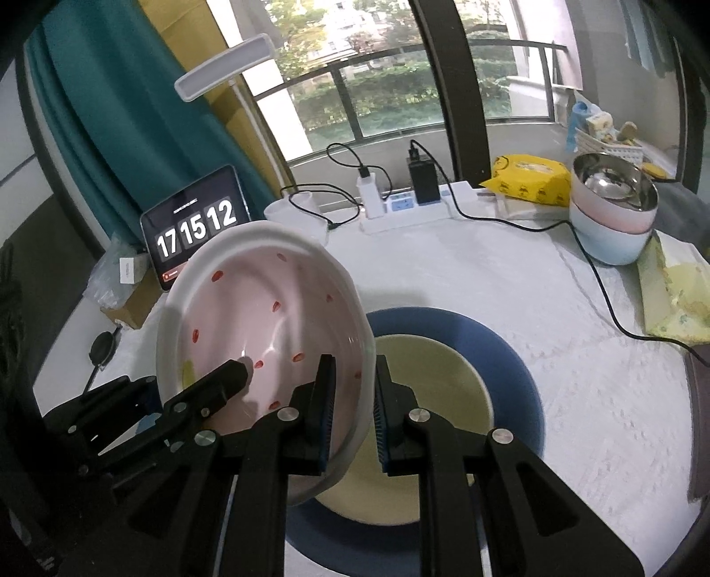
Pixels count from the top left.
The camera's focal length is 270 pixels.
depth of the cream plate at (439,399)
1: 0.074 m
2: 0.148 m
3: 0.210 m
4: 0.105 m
2
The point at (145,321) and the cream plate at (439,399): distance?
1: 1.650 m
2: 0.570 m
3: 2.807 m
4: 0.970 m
2
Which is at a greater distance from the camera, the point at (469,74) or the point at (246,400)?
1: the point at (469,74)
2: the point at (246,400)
1
